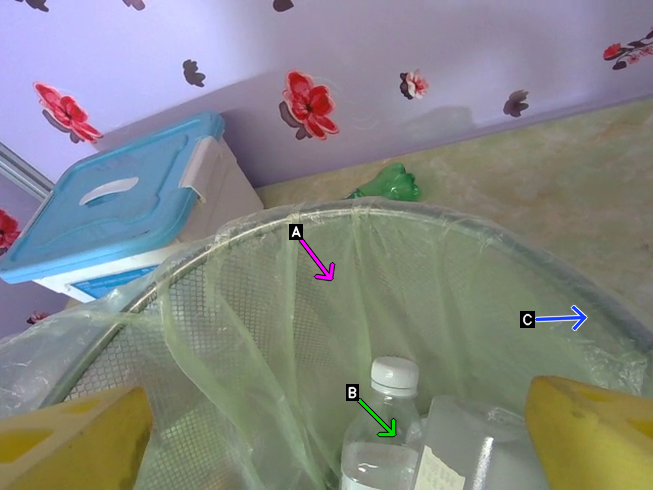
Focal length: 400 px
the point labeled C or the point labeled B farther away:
point labeled B
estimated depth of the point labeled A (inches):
8.5
